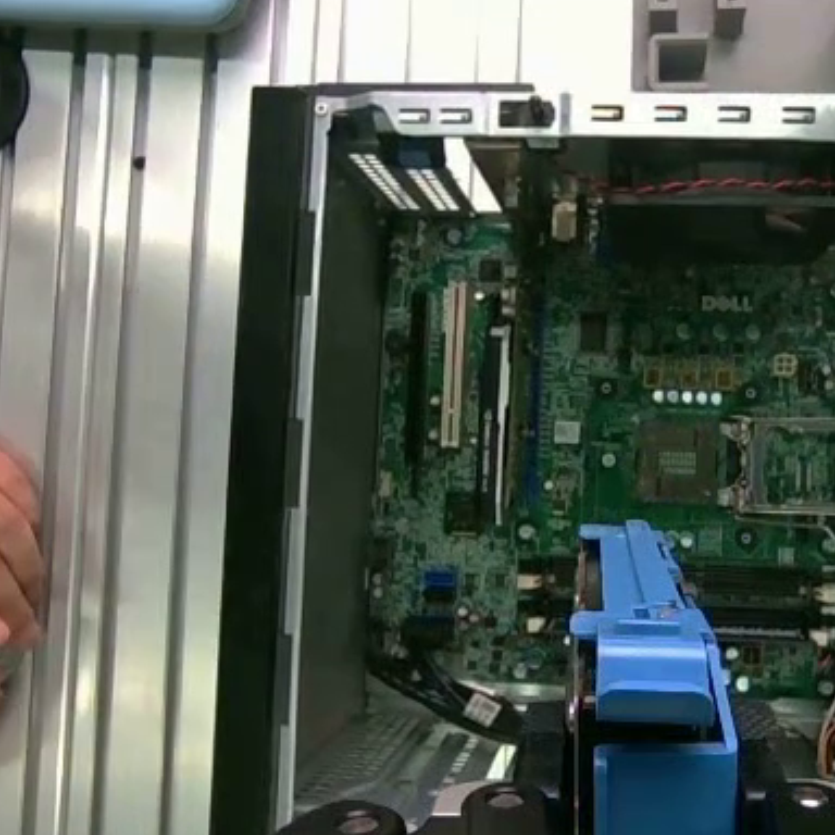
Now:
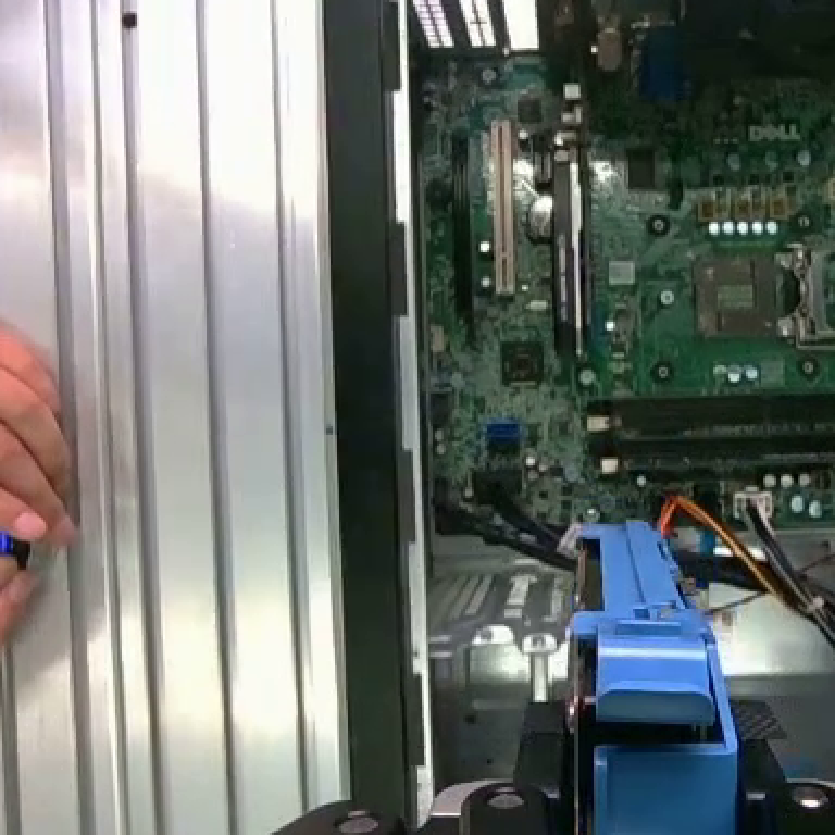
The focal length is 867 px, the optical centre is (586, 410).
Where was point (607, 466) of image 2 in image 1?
[533, 626]
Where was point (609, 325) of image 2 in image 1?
[550, 483]
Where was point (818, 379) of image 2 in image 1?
[756, 551]
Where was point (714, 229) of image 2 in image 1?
[658, 396]
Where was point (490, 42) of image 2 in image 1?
[453, 207]
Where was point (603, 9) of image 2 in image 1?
[555, 189]
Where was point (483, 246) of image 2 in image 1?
[434, 399]
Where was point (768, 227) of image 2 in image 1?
[713, 397]
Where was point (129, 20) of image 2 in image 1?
[138, 163]
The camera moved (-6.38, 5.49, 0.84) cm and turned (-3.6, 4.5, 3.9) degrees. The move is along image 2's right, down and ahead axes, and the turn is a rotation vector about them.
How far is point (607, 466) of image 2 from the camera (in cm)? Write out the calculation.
Match in image 1: (533, 626)
Lens distortion: small
With the camera's turn undone = (533, 626) rotated by (3.6, -4.5, -3.9) degrees = (478, 576)
Shift in x = 478 - 607 = -129 px
Pixels from centre = 478 - 586 = -108 px
Depth = (focal length * move right - pixels from centre * move ahead) / shift = (867 * (-6.38) - (-108) * 0.84) / (-129) = (-5531.46 - (-90.72)) / (-129) = -5440.74 / (-129) = 42.2 cm
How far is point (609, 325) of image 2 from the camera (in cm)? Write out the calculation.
Match in image 1: (550, 483)
Lens distortion: small
With the camera's turn undone = (550, 483) rotated by (3.6, -4.5, -3.9) degrees = (485, 433)
Shift in x = 485 - 609 = -124 px
Pixels from centre = 485 - 586 = -101 px
Depth = (focal length * move right - pixels from centre * move ahead) / shift = (867 * (-6.38) - (-101) * 0.84) / (-124) = (-5531.46 - (-84.84)) / (-124) = -5446.62 / (-124) = 43.9 cm
